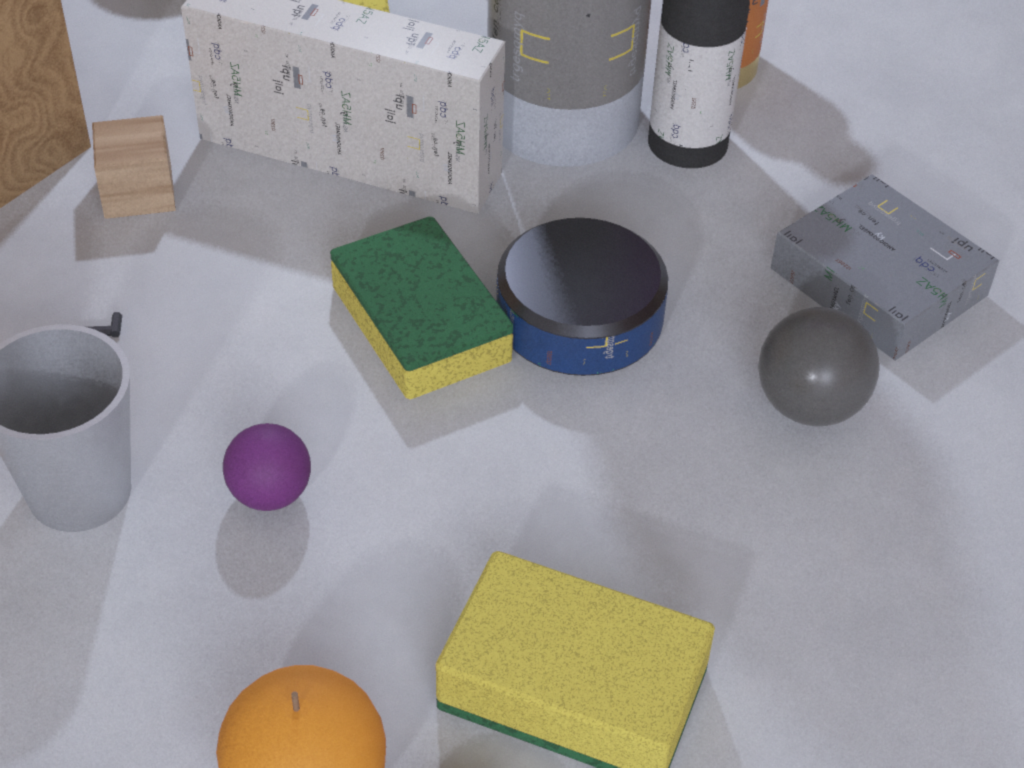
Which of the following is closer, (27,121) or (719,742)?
(719,742)

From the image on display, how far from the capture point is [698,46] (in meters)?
0.885

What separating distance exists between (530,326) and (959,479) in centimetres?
21.6

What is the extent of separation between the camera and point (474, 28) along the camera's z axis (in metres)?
1.028

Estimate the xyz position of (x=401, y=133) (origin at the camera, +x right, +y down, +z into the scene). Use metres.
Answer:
(-0.058, -0.132, 0.894)

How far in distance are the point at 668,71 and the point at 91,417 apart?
1.164ft

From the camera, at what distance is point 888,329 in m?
0.842

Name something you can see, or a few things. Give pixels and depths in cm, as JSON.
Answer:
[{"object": "ball", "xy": [266, 467], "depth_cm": 74.9}]

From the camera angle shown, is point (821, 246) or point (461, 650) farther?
point (821, 246)

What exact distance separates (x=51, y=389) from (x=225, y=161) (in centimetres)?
22.0

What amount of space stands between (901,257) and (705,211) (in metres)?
0.114

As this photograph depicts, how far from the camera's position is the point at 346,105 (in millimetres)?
894

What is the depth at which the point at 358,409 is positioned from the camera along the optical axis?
0.820 metres

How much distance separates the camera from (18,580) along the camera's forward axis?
0.748 metres

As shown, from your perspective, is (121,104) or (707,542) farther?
(121,104)

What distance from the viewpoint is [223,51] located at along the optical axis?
2.945 ft

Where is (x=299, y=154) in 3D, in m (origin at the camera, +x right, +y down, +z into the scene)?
(-0.117, -0.126, 0.932)

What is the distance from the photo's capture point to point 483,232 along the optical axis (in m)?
0.907
